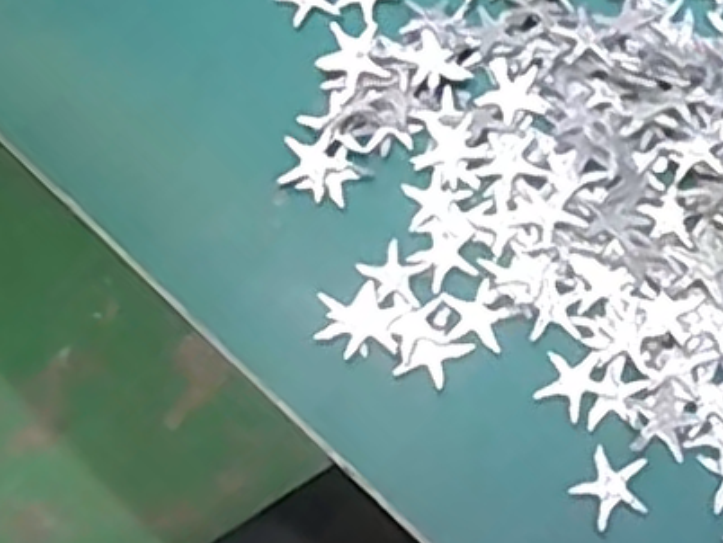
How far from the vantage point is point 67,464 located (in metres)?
1.110

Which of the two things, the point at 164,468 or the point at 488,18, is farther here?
the point at 164,468

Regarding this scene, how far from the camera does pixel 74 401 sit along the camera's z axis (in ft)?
3.694

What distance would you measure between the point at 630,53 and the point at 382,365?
5.27 inches

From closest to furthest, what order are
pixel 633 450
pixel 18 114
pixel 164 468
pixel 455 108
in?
pixel 633 450
pixel 455 108
pixel 18 114
pixel 164 468

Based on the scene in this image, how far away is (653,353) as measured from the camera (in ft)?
1.111

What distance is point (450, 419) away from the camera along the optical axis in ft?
1.134

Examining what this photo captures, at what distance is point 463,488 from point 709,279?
99 millimetres

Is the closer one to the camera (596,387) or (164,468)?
(596,387)

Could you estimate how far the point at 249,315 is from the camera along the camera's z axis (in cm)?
36.8

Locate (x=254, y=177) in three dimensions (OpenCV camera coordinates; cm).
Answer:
(-3.6, -3.2, 38.0)

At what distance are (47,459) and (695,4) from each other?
88.1cm

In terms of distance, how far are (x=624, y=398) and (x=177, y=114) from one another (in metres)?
0.183

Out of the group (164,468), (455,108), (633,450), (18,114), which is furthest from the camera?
(164,468)

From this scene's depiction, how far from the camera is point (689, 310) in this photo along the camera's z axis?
339mm

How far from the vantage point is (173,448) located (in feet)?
3.619

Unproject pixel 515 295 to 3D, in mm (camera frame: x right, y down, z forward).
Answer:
(49, 8, 354)

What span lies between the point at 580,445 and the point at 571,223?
7.1 cm

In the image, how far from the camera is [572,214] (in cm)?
35.8

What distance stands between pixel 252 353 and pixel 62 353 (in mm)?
817

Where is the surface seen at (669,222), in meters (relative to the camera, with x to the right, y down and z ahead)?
(0.100, -0.016, 0.358)

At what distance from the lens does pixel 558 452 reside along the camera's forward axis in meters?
0.338

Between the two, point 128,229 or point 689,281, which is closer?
point 689,281
